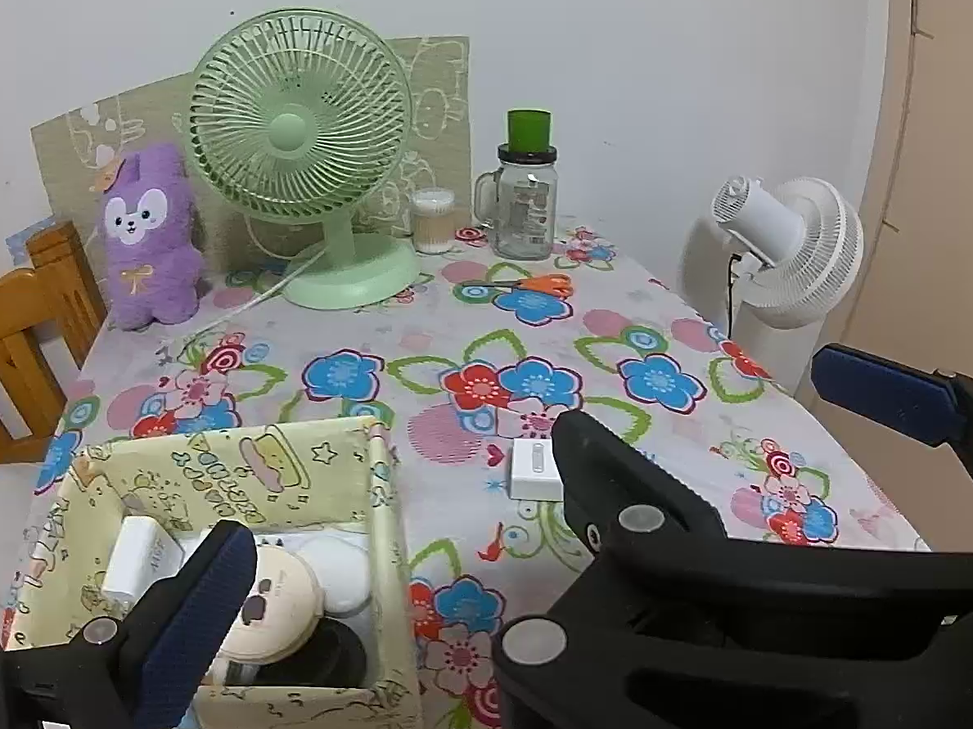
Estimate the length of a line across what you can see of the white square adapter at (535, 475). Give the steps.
True size ≈ 4.4 cm
Edge pixels: (535, 438), (535, 501)
Size in pixels = 501 - 438 = 63 px
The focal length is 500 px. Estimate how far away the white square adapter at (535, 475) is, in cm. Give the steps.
Distance from the camera = focal length * true size / size in pixels = 500 * 4.4 / 63 = 34.9 cm
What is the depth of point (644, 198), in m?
0.78
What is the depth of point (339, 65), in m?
0.36
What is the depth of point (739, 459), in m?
0.35
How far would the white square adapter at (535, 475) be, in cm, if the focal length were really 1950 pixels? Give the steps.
Distance from the camera = focal length * true size / size in pixels = 1950 * 4.4 / 63 = 136.2 cm
